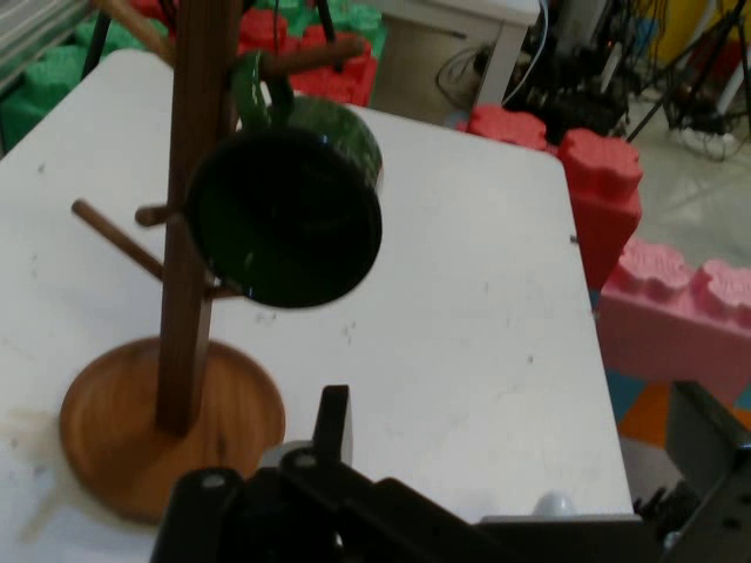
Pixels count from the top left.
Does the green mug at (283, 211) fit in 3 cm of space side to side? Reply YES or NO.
NO
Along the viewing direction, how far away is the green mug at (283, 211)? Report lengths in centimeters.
38.7 cm
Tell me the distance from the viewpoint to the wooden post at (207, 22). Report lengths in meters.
0.298 m
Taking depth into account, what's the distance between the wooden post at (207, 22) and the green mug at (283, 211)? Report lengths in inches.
4.5 in
